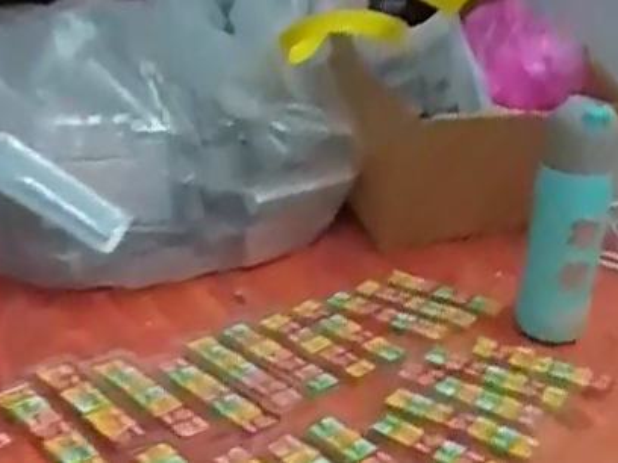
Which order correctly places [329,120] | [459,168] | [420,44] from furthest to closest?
1. [329,120]
2. [459,168]
3. [420,44]

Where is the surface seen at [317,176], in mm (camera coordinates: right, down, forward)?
(9, -57, 892)

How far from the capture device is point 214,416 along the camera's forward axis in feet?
2.086

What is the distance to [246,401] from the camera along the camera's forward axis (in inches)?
25.83

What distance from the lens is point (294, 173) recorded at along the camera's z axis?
0.869m

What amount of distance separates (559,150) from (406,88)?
0.537ft

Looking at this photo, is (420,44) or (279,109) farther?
(279,109)

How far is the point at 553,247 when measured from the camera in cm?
73.8

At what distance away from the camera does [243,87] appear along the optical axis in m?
0.817

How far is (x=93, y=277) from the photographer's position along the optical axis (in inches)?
32.45

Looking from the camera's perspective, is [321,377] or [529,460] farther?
[321,377]

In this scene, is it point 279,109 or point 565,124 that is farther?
point 279,109

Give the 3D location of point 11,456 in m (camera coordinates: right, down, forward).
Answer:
(-0.202, 0.152, 0.590)

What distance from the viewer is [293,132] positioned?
830mm

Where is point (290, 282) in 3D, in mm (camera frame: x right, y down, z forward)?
(-20, 55, 935)

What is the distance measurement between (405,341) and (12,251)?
1.206ft

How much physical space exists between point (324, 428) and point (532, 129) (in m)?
0.442

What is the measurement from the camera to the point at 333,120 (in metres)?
1.014

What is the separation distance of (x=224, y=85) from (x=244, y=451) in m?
0.338

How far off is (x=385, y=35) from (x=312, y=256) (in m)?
0.248

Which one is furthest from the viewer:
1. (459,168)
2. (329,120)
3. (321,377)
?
(329,120)

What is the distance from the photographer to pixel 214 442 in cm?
61.1

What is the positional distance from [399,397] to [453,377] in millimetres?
57
